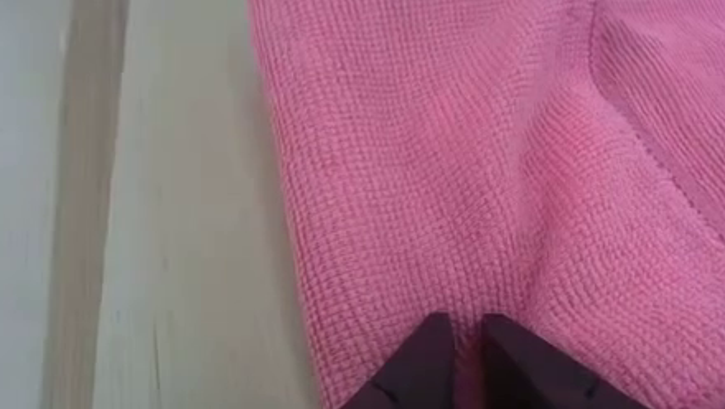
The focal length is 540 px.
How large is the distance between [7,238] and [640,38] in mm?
179

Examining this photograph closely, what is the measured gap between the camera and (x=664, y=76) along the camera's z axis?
159 mm

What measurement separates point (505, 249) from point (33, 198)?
10.2 centimetres

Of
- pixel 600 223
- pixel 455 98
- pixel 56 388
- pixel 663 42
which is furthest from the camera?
pixel 663 42

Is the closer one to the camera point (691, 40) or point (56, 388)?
point (56, 388)

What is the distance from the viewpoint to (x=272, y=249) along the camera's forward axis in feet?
0.391

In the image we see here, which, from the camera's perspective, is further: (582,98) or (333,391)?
(582,98)

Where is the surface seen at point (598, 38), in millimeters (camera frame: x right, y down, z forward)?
(73, -51, 162)

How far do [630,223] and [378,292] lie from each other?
6.1 centimetres

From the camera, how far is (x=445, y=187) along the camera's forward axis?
0.126 meters

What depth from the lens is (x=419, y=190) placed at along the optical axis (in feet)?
0.412

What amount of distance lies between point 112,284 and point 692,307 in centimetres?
12.0

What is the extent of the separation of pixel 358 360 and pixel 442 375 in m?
0.032

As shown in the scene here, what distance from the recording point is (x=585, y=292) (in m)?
0.110

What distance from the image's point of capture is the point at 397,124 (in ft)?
0.444

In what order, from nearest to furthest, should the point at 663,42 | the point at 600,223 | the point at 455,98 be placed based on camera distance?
the point at 600,223 → the point at 455,98 → the point at 663,42

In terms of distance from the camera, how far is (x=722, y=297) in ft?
0.355

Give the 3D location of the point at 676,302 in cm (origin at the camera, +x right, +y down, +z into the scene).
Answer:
(6.7, 2.1, 10.7)

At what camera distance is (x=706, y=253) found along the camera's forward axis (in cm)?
11.6

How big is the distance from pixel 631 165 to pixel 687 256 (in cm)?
2.7

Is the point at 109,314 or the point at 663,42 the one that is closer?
the point at 109,314

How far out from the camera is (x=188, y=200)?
124 mm

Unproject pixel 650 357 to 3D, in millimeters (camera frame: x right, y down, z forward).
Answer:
(58, 31, 101)
